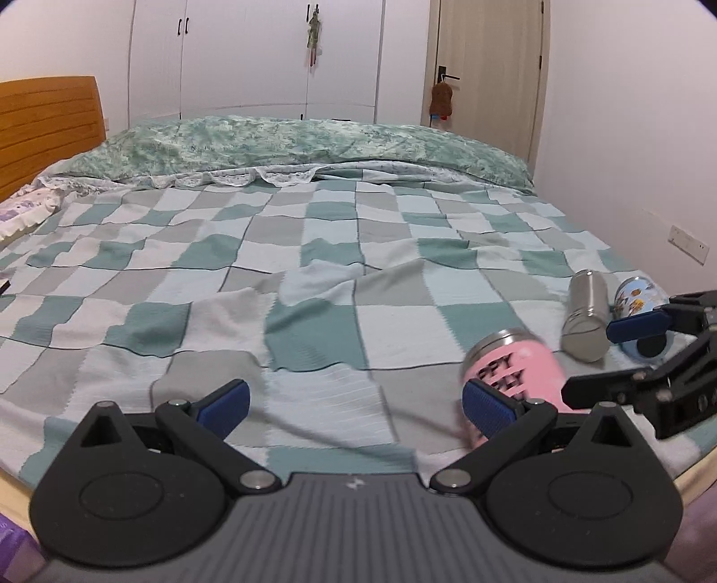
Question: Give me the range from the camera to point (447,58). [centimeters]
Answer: 169.8cm

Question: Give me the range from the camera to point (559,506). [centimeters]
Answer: 4.4cm

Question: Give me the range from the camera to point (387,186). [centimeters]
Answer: 87.0cm

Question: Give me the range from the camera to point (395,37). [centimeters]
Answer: 161.4cm

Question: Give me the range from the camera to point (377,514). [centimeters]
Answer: 5.1cm

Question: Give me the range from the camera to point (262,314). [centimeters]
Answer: 34.2cm

